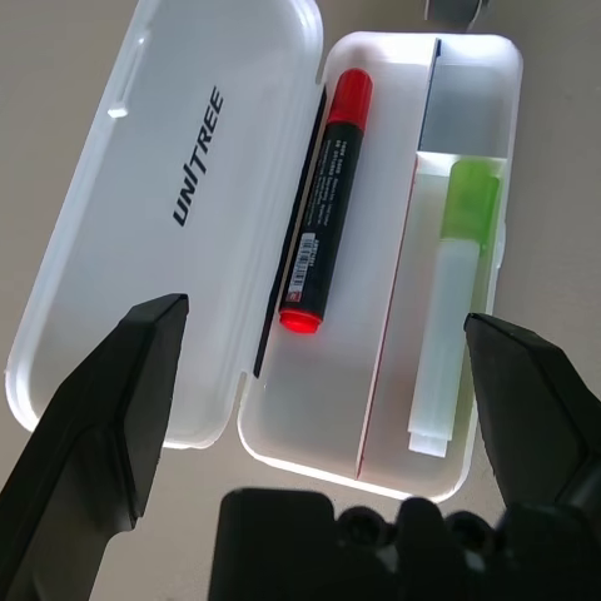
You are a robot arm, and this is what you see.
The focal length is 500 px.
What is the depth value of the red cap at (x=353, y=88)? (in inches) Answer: About 8.9 in.
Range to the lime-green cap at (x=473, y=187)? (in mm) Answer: Somewhere near 193 mm.
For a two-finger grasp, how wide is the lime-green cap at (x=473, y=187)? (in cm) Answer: roughly 1.8 cm
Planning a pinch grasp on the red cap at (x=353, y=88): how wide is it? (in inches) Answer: My estimate is 0.6 in.
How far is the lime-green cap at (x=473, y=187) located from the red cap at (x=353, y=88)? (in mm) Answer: ~76 mm
